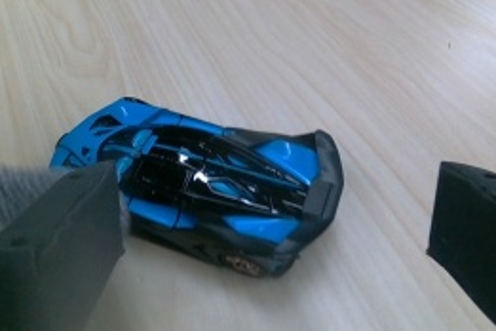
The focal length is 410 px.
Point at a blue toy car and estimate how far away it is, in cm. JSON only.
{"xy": [232, 191], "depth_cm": 18.2}
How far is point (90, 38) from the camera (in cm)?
30.7
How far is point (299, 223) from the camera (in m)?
0.17
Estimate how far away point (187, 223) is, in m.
0.18
